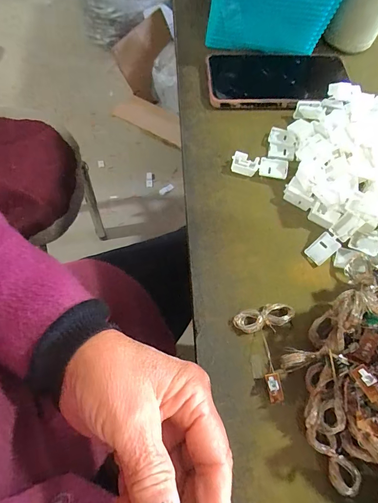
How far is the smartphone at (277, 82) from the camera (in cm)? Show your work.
Opposite edges: (208, 79), (350, 81)
Actual span across the view ~ 16.5 cm
Span in the image = sqrt((350 - 208)**2 + (81 - 79)**2) = 142 px
Focal length ~ 340 px
Depth = focal length * actual span / span in the image = 340 * 16.5 / 142 = 39.5 cm
